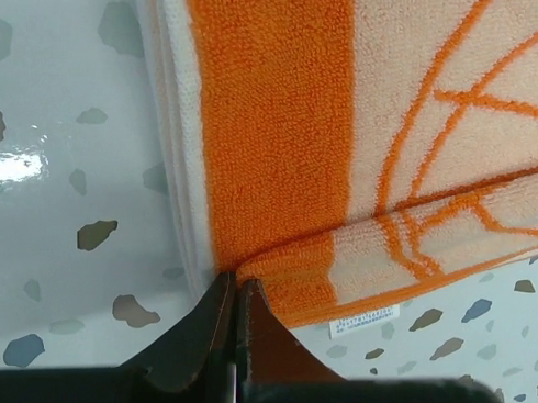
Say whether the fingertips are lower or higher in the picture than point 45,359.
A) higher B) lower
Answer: A
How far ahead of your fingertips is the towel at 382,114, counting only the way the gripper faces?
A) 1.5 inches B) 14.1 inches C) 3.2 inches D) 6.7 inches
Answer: A
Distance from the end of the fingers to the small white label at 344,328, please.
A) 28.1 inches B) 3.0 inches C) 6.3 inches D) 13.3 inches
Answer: B
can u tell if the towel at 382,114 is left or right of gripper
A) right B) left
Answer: A
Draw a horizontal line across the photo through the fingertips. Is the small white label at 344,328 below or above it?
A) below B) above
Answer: A
